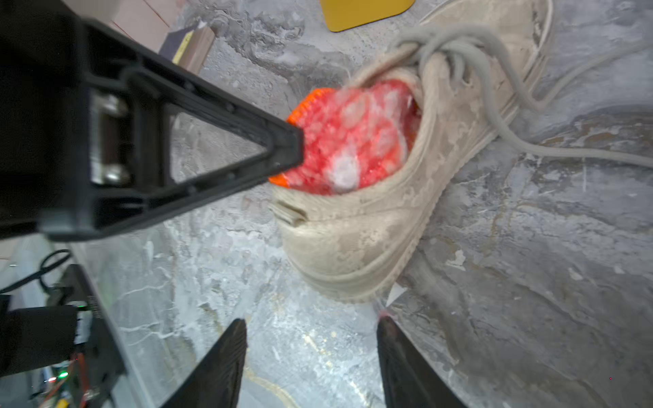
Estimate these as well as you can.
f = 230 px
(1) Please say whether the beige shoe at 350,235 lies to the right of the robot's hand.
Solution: yes
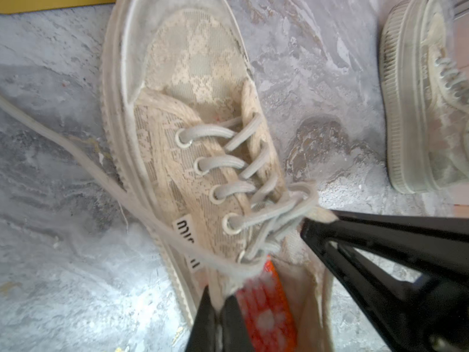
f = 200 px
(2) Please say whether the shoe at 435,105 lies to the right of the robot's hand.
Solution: yes
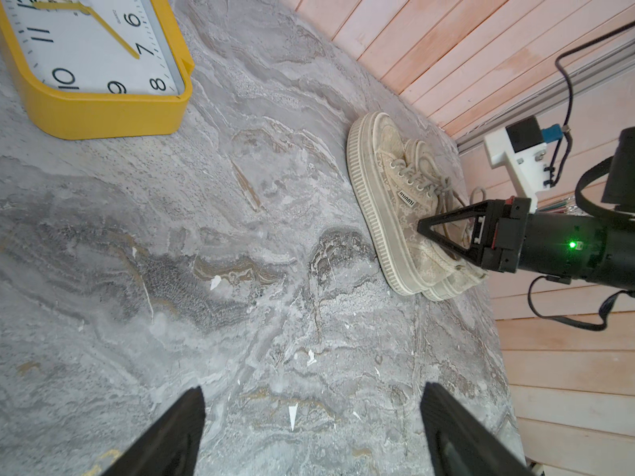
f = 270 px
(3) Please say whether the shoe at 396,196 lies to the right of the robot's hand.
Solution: yes
